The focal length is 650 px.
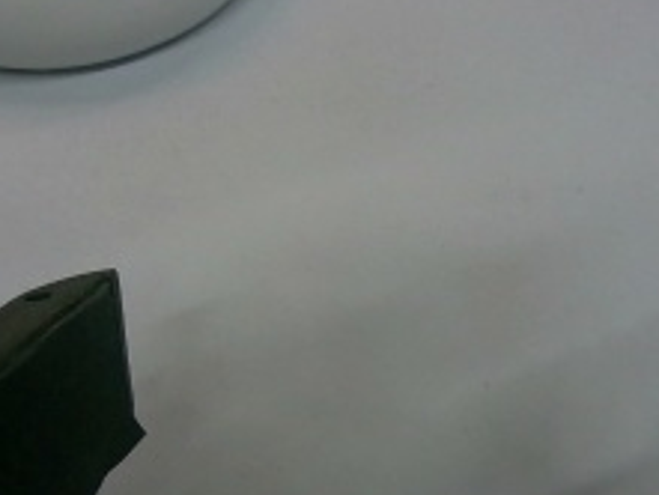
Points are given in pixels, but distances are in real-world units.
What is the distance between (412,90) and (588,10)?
0.062 metres

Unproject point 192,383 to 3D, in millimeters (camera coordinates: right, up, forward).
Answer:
(-27, -27, 132)

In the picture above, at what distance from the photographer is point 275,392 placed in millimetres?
130

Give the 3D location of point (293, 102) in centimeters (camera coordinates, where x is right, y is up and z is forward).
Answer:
(-0.9, 3.7, 17.0)

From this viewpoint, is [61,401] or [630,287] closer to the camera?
[61,401]

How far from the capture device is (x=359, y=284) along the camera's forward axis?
0.142 m

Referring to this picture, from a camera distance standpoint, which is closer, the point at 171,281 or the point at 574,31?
the point at 171,281

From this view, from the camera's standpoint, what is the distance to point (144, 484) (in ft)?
0.401

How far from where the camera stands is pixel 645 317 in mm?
135

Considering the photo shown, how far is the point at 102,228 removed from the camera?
15.2 centimetres

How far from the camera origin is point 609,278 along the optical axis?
14.0 cm

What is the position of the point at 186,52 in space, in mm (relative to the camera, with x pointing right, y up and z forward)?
(-38, 53, 180)

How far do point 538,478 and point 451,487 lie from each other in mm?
17

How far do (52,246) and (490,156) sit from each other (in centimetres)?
10.4

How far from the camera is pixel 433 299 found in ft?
0.457

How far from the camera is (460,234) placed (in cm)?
14.7

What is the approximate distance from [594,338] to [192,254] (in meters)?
0.090

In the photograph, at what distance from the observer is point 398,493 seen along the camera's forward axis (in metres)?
0.119

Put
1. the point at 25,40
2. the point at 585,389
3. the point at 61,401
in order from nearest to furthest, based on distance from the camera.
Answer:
the point at 61,401, the point at 585,389, the point at 25,40

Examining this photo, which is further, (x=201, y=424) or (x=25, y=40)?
(x=25, y=40)

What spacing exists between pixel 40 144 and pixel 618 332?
143mm

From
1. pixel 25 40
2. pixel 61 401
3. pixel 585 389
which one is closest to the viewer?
pixel 61 401

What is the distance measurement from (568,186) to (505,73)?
1.54 inches
